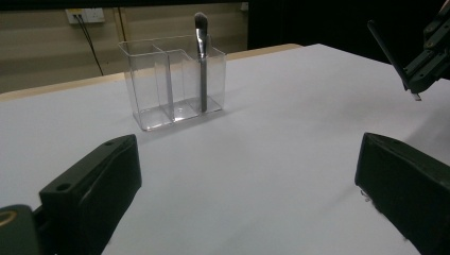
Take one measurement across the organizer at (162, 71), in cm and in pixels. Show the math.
Physical size ≈ 11.2 cm
Edge pixels: (170, 38), (185, 118)
Size in pixels = √((185 − 170)² + (118 − 38)²) = 81 px
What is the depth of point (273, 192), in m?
0.228
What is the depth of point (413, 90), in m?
0.245
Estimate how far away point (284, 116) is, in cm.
35.0
